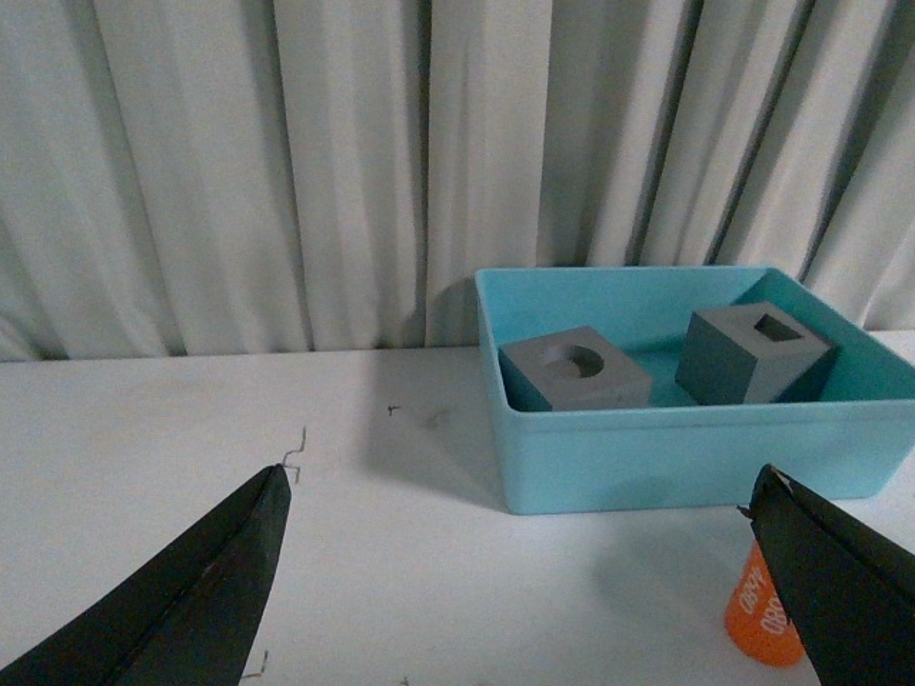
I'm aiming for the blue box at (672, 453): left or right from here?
right
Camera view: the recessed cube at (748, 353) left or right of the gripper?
right
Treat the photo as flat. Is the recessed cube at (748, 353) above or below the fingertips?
above
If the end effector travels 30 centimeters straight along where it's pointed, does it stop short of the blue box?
no
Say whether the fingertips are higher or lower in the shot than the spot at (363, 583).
higher
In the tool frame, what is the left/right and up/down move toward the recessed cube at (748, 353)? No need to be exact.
right 24 centimeters, down 17 centimeters
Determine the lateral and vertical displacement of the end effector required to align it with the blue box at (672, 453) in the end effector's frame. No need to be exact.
right 14 centimeters, down 19 centimeters
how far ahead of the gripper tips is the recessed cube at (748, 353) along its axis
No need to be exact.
~34 centimeters
